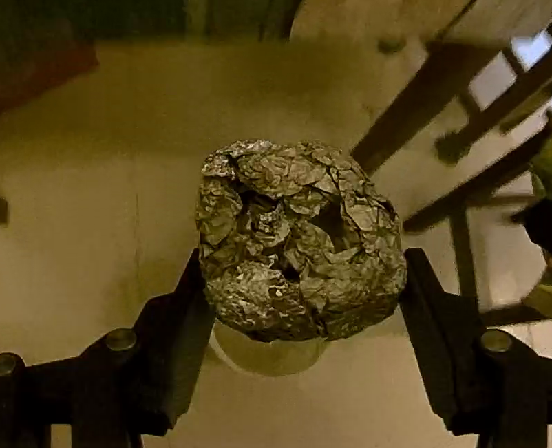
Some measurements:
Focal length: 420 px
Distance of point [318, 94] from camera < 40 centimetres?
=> No
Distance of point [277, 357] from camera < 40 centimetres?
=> No
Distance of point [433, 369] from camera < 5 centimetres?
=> No
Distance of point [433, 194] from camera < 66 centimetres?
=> No
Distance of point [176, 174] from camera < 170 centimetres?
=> Yes
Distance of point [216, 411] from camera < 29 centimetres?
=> No
